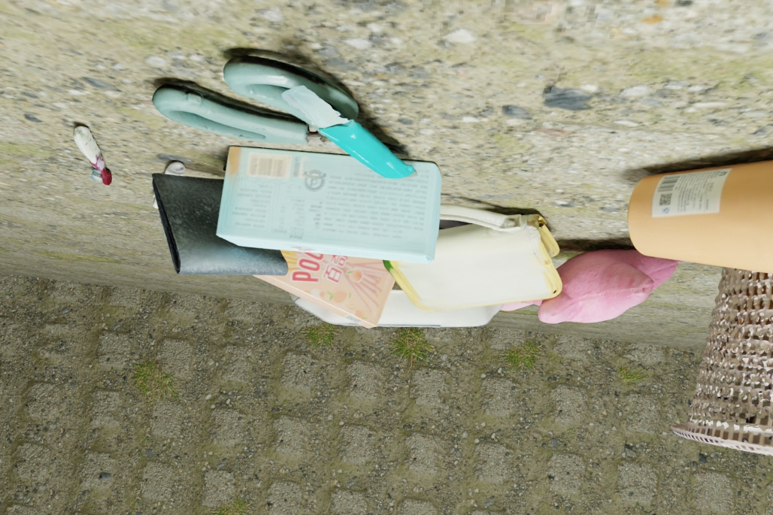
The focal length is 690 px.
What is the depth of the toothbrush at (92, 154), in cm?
62.0
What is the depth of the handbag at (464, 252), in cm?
68.8
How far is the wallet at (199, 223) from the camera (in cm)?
61.2
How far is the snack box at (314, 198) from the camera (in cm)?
55.9
